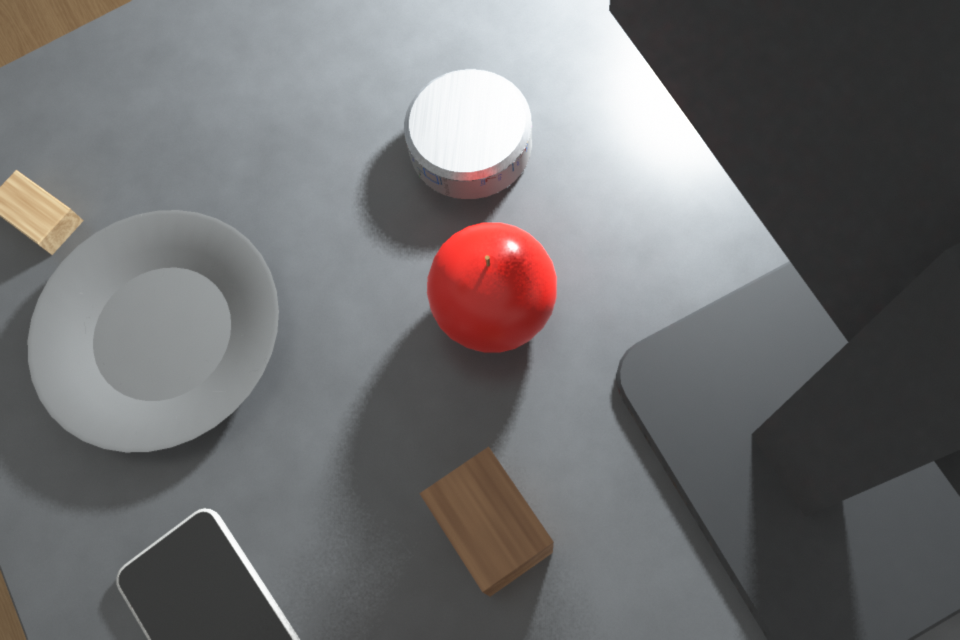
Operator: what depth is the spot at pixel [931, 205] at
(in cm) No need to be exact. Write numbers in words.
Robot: Thirty-one centimetres.
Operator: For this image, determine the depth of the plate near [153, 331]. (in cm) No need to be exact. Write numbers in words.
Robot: Fifty-eight centimetres.
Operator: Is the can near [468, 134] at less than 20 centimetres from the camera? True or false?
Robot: False.
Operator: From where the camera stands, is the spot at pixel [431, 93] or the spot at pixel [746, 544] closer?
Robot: The spot at pixel [746, 544].
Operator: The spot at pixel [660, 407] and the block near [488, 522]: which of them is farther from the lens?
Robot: The spot at pixel [660, 407].
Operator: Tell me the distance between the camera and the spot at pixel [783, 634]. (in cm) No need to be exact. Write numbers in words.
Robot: Forty-nine centimetres.
